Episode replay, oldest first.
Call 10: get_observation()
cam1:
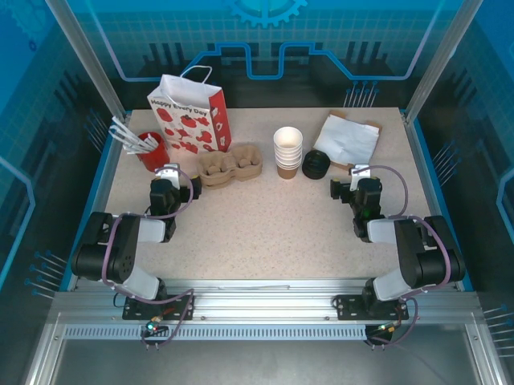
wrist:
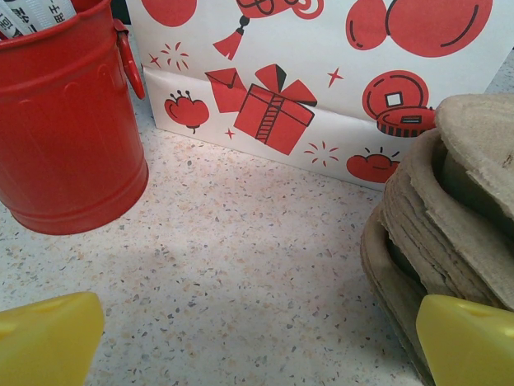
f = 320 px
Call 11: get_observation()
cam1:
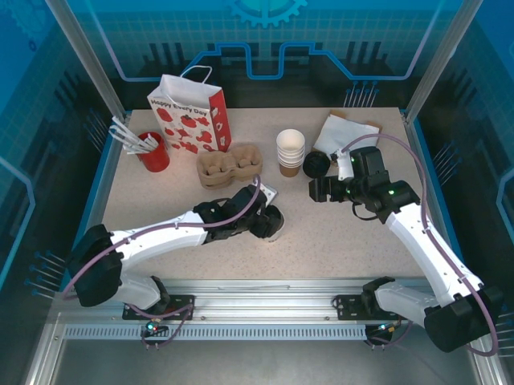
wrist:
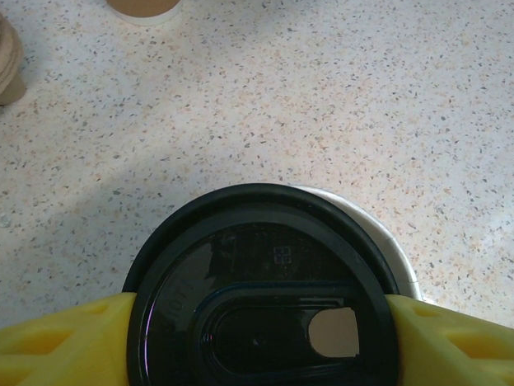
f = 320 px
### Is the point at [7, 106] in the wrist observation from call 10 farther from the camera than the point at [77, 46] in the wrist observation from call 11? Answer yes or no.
No

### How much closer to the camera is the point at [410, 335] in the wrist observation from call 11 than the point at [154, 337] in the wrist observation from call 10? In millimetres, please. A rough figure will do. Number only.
86

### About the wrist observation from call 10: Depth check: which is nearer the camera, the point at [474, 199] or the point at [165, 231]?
point at [474, 199]

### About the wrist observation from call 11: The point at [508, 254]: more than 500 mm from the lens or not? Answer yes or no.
No

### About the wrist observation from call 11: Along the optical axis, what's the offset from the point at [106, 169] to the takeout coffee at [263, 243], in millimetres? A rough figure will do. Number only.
-135

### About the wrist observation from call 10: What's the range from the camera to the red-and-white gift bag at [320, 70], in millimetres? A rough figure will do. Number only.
184

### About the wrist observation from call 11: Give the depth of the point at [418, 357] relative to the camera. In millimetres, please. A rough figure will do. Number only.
70

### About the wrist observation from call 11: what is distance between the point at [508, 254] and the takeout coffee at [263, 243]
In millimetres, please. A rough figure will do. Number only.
234

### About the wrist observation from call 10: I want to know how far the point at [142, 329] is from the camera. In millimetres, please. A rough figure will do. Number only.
161

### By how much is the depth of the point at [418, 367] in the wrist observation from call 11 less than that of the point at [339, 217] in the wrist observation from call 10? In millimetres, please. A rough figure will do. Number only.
147

